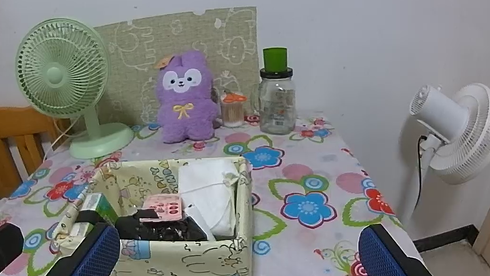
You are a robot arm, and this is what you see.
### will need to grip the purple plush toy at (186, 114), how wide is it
about 12.1 cm

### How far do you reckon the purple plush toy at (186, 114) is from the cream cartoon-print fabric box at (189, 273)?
about 43.9 cm

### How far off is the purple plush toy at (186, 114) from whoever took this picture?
about 64.4 cm

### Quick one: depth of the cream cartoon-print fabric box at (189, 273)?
about 25.1 cm

